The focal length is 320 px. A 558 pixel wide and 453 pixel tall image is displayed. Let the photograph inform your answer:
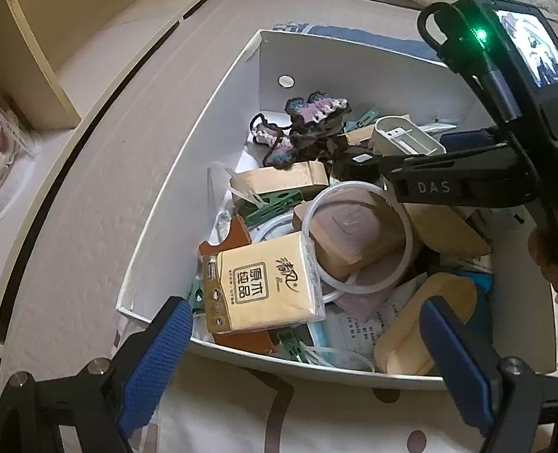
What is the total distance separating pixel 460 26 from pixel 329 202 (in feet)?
0.503

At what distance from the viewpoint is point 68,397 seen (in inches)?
2.40

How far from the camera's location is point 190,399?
21.6cm

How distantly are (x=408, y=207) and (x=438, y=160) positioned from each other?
0.072m

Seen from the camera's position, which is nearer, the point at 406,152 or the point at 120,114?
the point at 406,152

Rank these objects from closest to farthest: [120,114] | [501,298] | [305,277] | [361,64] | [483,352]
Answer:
[483,352]
[305,277]
[501,298]
[361,64]
[120,114]

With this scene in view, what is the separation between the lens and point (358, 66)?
1.001ft

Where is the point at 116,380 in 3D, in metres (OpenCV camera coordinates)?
(-0.044, 0.041, 0.070)

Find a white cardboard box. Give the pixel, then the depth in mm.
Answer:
(203, 151), 231 mm

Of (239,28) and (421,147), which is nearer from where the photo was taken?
(421,147)

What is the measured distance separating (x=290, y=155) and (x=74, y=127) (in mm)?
335

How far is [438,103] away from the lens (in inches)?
12.26

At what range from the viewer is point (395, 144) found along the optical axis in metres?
0.235

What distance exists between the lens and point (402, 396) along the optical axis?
218 mm

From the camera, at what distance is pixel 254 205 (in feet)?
0.864

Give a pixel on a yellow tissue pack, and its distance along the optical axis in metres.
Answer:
(263,290), 0.182 metres

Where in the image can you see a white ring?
[341,186]

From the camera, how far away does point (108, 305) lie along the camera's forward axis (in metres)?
0.279

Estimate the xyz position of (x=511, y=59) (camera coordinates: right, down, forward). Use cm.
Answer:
(9.2, -6.7, 8.8)

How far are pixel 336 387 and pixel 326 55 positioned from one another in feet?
1.052
